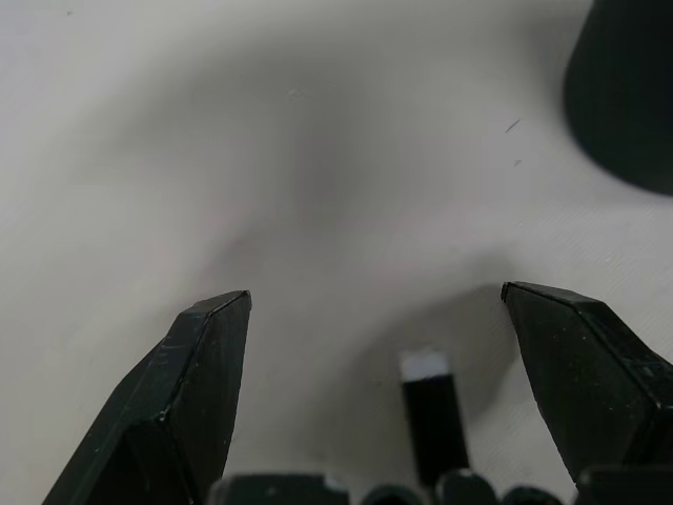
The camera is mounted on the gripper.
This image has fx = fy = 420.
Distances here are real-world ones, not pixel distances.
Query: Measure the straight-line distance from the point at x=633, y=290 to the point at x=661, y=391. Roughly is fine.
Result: 6 centimetres.
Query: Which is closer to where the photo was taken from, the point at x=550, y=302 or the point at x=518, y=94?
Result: The point at x=550, y=302.
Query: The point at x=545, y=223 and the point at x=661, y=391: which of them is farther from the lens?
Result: The point at x=545, y=223.
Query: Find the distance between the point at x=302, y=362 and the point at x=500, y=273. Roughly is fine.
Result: 6 centimetres.
